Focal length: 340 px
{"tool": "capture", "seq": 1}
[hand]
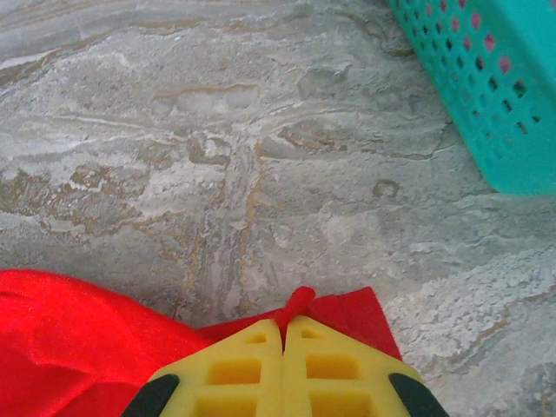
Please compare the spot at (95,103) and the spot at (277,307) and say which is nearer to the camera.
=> spot at (277,307)
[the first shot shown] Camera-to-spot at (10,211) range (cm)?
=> 20.3
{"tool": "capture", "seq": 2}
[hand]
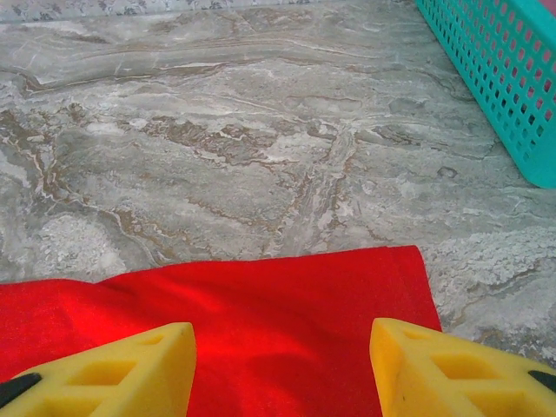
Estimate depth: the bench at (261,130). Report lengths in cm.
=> 29.3
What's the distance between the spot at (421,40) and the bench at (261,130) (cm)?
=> 20.6
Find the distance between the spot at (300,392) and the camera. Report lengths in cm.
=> 17.5
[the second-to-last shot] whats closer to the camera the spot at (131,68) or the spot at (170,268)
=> spot at (170,268)
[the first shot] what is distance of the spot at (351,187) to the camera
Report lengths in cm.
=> 19.0
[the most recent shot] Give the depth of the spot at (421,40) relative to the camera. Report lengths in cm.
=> 35.3
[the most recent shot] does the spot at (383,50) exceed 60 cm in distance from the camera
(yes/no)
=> No.
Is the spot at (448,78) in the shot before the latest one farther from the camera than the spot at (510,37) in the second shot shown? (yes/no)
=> No.
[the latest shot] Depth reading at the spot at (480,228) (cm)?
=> 23.1
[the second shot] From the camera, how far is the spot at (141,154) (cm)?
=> 28.7
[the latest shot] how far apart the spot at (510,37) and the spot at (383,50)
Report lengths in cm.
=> 14.2
